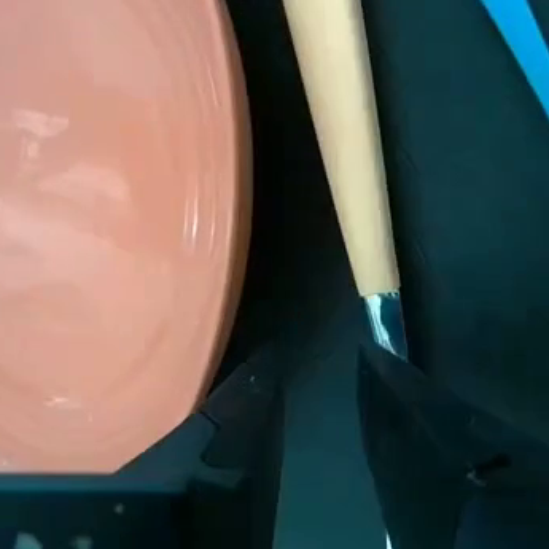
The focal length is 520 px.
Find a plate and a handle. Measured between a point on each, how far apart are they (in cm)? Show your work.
Plate: pixel (40, 137), depth ≈ 19.9 cm
Handle: pixel (352, 144), depth ≈ 12.3 cm
Difference in the image plane ≈ 11.2 cm
Depth difference = 19.9 − 12.3 = 7.6 cm
Distance = √(difference in the image plane² + depth difference²) = √(11.2² + 7.6²) = 13.5 cm
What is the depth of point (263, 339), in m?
0.16
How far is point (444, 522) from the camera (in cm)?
6.6
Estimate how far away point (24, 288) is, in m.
0.21
